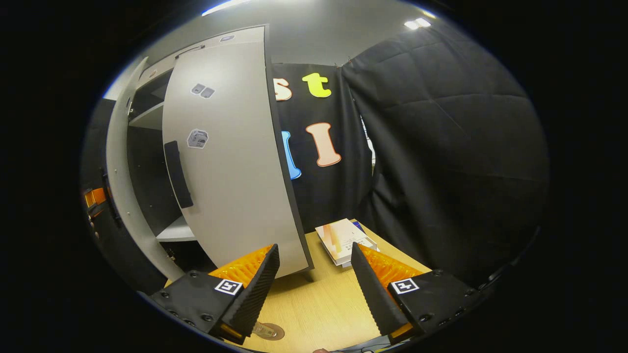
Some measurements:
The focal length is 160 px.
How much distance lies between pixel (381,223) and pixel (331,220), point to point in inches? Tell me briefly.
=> I'd say 14.6 inches.
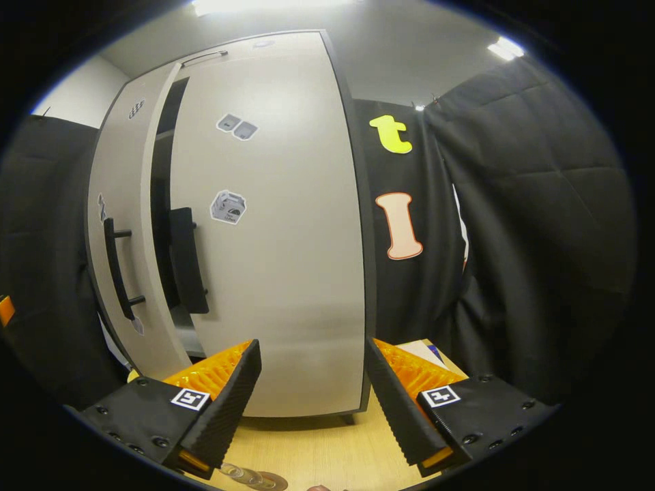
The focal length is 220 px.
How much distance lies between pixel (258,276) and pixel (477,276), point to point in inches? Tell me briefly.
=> I'd say 37.1 inches.
